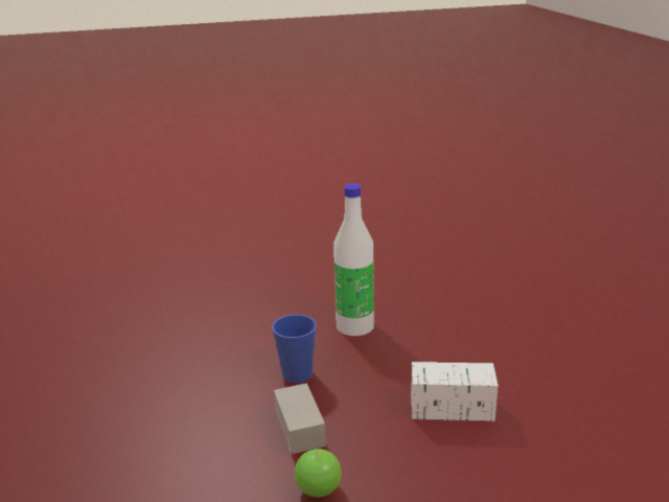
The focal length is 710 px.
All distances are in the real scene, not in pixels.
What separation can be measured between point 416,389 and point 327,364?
0.748 ft

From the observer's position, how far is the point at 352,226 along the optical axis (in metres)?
1.33

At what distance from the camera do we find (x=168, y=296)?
1.58 meters

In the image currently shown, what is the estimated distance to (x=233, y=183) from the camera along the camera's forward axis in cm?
221.6

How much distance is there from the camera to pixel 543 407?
1.20m

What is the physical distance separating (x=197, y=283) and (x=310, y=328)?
444 millimetres

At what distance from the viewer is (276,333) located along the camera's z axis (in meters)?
1.24

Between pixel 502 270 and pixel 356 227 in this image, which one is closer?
pixel 356 227

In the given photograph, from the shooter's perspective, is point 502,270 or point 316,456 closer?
point 316,456

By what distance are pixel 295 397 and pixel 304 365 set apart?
0.339 ft

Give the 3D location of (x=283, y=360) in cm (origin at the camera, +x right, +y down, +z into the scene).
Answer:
(-9.0, 19.3, 126.0)

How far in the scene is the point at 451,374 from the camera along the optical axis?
1168 millimetres

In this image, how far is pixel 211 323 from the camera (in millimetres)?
1472

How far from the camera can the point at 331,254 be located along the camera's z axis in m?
1.75

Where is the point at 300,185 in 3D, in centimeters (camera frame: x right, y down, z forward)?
(-10.4, -20.0, 218.2)

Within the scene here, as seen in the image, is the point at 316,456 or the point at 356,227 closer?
the point at 316,456

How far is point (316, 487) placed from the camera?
3.283 ft

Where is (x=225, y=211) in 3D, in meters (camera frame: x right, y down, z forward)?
(-0.308, -0.111, 2.012)

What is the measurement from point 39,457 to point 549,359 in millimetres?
896

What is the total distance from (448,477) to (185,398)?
0.48m

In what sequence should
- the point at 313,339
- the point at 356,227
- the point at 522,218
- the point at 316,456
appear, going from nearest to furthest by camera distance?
the point at 316,456
the point at 313,339
the point at 356,227
the point at 522,218

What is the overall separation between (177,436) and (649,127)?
2173 millimetres

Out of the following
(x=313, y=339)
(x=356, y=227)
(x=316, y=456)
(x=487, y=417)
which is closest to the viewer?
(x=316, y=456)
